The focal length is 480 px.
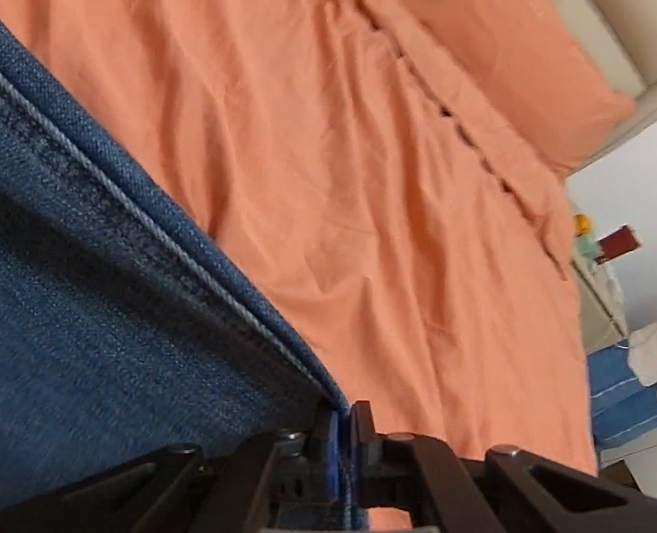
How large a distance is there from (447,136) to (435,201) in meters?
0.197

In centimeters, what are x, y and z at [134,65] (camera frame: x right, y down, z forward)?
(-14.5, -15.1, 31.7)

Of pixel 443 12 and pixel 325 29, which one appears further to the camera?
pixel 443 12

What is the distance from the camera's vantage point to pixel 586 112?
87.5 cm

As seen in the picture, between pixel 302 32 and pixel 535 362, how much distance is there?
0.472 metres

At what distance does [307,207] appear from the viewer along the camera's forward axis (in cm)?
36.9

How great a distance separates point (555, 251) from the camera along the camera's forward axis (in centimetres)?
76.4

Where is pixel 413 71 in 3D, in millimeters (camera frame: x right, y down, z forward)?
(124, -295, 676)

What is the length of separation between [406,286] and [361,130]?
180 mm

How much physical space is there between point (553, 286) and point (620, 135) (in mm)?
657

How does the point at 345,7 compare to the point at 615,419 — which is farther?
the point at 615,419

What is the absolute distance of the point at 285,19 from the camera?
49.5 centimetres

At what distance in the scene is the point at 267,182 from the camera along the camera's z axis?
0.353 m

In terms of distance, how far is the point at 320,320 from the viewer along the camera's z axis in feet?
1.072

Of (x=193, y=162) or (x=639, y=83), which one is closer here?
(x=193, y=162)

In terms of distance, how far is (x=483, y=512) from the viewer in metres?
0.063

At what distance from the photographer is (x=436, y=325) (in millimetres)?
402
